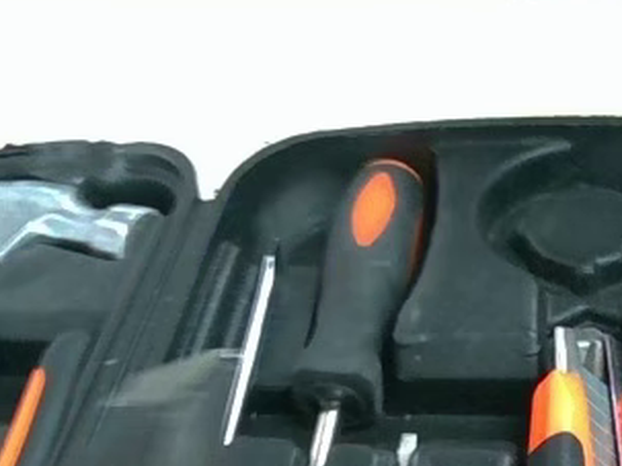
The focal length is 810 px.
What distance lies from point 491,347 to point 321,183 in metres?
0.09

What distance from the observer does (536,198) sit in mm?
228

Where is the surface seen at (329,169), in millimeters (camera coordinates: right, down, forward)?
(6, -19, 256)

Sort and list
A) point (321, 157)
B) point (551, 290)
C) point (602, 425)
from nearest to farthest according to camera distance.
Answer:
point (602, 425), point (551, 290), point (321, 157)

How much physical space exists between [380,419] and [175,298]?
0.207 ft

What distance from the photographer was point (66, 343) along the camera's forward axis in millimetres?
212

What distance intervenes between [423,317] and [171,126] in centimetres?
17.4

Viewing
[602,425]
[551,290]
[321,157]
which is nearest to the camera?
[602,425]

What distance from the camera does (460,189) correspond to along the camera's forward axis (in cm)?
22.9

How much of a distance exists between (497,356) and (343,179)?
8.8 centimetres

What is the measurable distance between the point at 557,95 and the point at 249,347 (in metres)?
0.16

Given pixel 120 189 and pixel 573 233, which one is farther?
pixel 120 189

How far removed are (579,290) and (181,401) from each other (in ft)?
0.47

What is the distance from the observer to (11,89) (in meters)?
0.39

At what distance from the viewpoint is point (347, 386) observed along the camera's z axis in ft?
0.60

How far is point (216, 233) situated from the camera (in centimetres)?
23.3

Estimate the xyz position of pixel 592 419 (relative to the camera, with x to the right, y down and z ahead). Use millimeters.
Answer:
(58, 39, 162)

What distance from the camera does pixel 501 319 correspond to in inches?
7.35

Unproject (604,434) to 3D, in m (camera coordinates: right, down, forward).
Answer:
(0.060, 0.041, 0.159)

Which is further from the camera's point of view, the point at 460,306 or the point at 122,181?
the point at 122,181

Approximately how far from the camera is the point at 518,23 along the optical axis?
0.34 m

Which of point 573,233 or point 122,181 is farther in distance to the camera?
point 122,181

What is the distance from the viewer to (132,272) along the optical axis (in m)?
0.23
